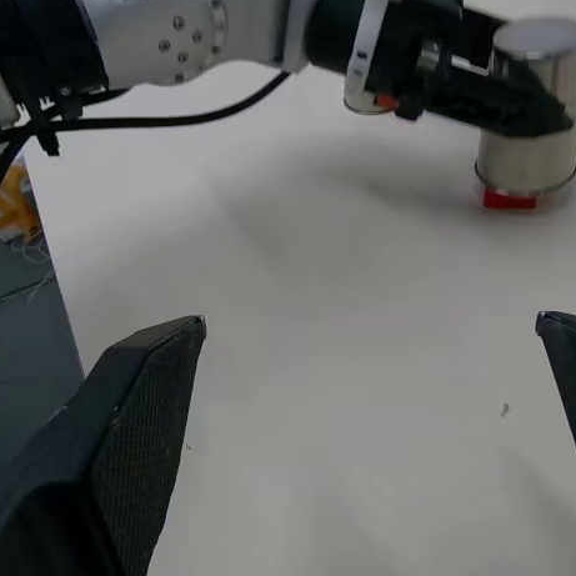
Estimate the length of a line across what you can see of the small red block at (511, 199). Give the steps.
True size ~ 3.0 cm
Endpoints: (484, 197), (536, 201)
Size in the image = sqrt((536 - 484)**2 + (201 - 197)**2) = 52 px
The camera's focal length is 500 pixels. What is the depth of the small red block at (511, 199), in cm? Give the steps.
Depth = focal length * true size / size in the image = 500 * 3.0 / 52 = 28.8 cm
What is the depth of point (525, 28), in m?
0.248
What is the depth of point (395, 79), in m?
0.237
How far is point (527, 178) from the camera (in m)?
0.274
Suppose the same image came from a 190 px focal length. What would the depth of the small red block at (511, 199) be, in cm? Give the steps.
Depth = focal length * true size / size in the image = 190 * 3.0 / 52 = 11.0 cm
